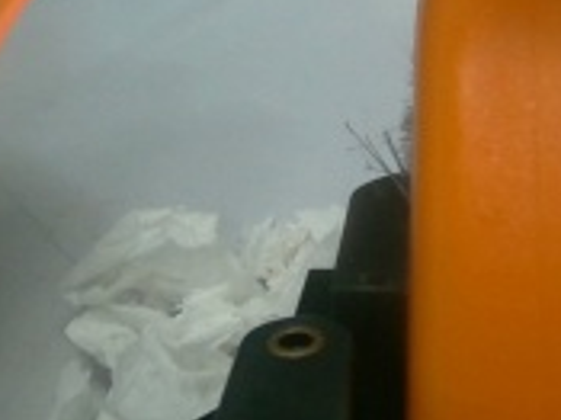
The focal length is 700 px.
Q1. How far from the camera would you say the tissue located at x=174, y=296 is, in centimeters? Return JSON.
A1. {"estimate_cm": 24.7}

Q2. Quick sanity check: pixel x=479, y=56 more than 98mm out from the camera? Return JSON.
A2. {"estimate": false}

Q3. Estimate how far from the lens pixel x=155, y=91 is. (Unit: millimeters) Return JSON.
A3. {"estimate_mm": 414}

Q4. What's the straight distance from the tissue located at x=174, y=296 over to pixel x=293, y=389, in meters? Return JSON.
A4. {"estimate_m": 0.184}

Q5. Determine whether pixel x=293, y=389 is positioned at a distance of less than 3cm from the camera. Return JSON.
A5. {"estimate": false}

